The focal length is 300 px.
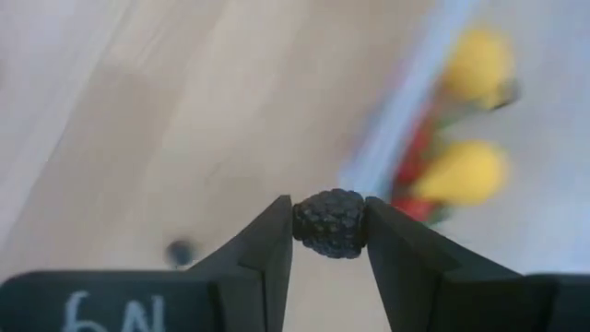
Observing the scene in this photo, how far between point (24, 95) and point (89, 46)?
43 millimetres

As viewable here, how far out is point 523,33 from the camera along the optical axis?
257 millimetres

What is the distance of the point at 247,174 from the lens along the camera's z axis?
0.190 m

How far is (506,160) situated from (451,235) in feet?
0.268

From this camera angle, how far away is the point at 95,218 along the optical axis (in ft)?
0.544

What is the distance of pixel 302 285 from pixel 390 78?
15.9 cm

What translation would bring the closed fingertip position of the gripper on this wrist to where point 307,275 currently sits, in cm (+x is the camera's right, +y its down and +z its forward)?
(-0.1, 5.3, 8.7)

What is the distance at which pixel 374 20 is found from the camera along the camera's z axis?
0.727 ft

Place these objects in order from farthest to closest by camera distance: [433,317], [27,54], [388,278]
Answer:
[27,54], [388,278], [433,317]

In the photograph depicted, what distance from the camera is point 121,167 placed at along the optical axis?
171 millimetres

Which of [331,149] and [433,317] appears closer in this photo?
[433,317]

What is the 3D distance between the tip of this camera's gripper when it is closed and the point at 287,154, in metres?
0.094

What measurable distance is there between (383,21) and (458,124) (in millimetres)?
97

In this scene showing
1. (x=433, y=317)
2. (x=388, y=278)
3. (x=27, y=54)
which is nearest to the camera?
(x=433, y=317)

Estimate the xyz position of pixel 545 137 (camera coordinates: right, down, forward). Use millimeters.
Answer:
(218, -24, 257)

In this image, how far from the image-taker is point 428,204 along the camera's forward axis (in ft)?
0.636

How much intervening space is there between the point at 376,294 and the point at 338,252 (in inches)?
5.09

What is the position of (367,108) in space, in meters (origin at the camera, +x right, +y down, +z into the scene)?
(0.053, -0.041, 0.216)

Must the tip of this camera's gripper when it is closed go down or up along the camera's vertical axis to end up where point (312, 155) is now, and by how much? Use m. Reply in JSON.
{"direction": "up", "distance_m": 0.025}

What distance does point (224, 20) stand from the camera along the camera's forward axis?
192mm

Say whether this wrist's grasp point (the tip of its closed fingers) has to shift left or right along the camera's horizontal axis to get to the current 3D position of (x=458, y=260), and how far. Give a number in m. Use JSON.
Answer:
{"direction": "right", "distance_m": 0.025}

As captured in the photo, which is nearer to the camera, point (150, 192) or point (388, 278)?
point (388, 278)

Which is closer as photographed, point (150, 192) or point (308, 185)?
point (150, 192)

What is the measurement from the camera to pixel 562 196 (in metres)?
0.259

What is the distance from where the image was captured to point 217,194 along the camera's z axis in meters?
0.184

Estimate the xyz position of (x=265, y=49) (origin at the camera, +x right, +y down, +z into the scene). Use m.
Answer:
(-0.019, -0.077, 0.198)

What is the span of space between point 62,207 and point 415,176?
0.208 meters
